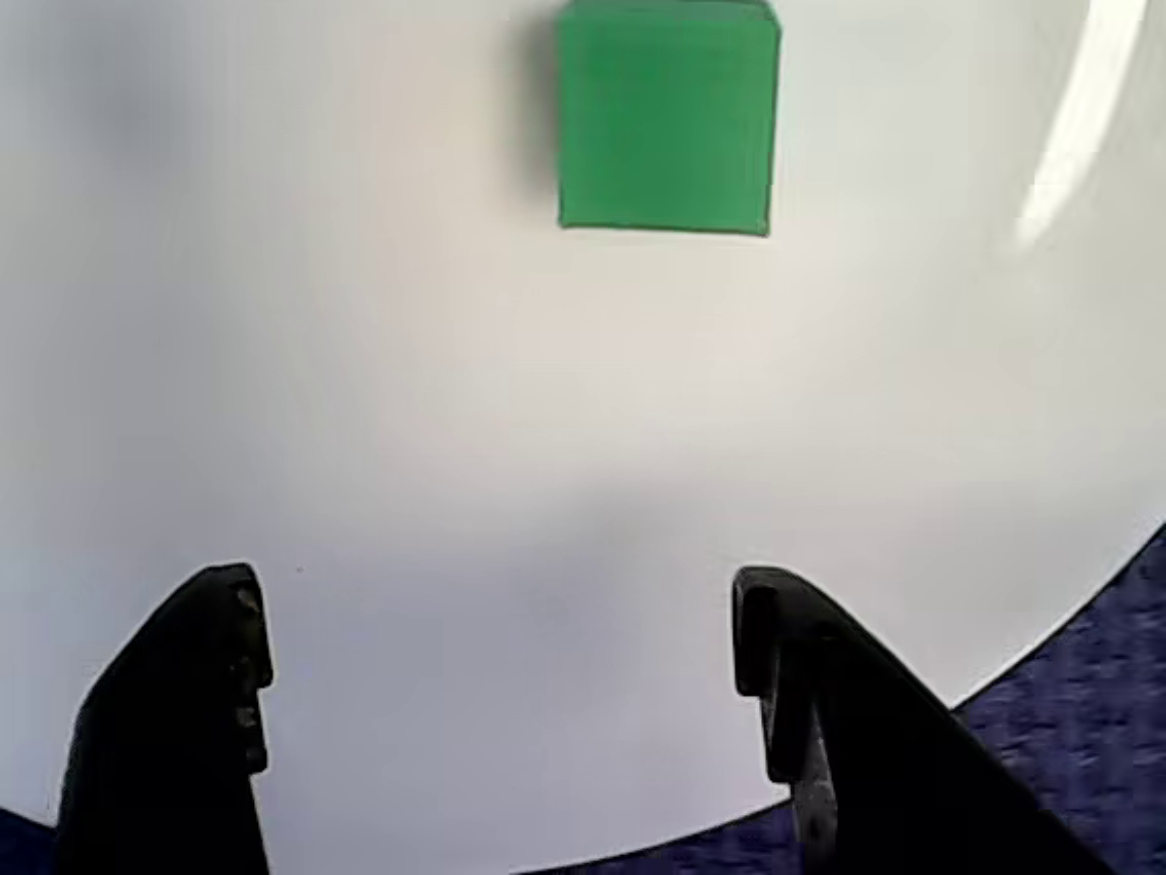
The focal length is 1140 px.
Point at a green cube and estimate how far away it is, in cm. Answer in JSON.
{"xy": [666, 79], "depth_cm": 11.0}
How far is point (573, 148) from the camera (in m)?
0.11
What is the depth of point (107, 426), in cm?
14.5
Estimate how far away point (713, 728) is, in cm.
14.5
